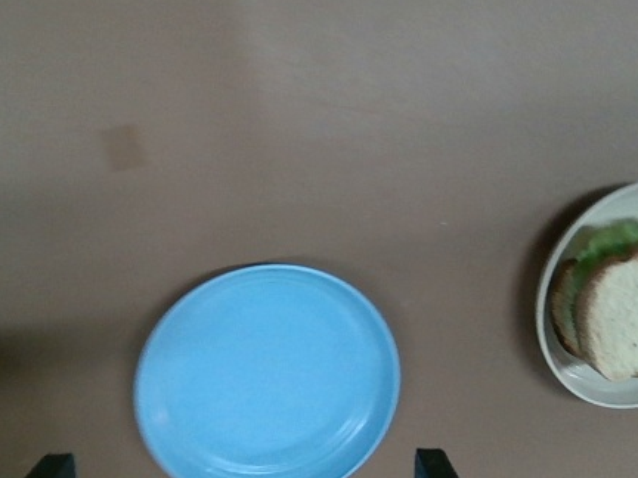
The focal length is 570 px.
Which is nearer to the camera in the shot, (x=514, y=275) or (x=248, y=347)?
(x=248, y=347)

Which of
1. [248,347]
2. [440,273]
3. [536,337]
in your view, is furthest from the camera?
[536,337]

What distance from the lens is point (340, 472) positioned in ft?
1.51

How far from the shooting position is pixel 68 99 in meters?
0.38

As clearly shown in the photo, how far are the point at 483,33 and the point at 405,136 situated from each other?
96 mm

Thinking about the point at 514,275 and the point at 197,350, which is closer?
the point at 197,350

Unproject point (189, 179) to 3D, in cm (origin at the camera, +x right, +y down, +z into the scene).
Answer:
(-9.3, -4.3, 40.6)

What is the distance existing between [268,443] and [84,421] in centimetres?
14.3

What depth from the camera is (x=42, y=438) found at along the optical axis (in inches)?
16.42

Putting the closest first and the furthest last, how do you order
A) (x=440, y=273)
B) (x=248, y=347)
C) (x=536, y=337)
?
(x=248, y=347) → (x=440, y=273) → (x=536, y=337)

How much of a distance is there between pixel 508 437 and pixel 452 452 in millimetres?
54

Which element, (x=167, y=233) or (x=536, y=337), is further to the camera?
(x=536, y=337)

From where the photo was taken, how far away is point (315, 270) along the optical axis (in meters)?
0.42

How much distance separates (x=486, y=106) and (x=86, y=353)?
355mm

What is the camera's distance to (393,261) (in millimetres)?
455

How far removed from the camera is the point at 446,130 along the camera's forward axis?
0.44 meters

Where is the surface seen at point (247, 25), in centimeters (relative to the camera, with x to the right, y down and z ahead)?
(-5.0, -14.7, 39.5)

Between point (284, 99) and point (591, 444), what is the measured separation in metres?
0.42

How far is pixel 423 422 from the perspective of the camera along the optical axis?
1.609 feet

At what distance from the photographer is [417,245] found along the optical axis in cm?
45.7

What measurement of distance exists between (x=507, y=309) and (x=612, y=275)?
3.35 inches

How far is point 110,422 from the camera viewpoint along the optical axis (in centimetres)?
42.7

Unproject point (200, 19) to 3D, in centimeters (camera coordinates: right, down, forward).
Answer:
(-8.1, -14.9, 38.7)
